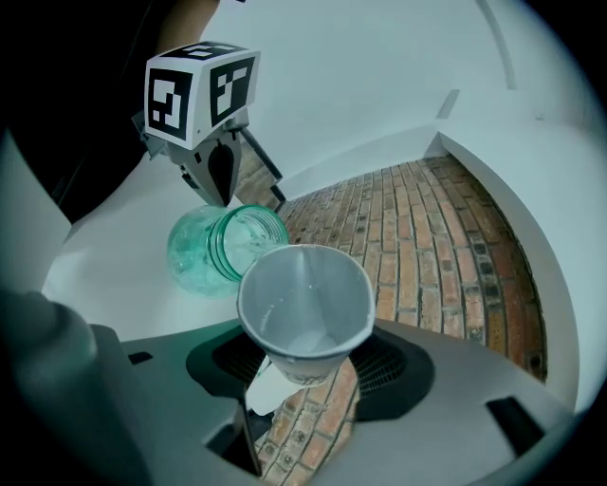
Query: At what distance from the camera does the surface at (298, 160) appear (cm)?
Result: 111.0 centimeters
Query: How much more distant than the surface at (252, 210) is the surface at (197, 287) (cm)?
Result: 3.2 centimeters
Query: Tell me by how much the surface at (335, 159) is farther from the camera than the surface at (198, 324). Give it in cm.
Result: 73.8 centimeters
